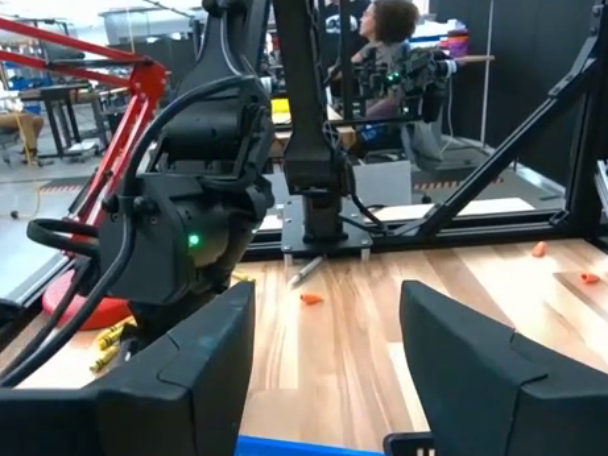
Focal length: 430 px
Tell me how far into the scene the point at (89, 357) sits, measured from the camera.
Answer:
43.1 cm
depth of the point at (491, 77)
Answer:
353.8 cm
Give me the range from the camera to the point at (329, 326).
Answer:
45.8 cm
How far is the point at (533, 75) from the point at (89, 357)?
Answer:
340.2 cm
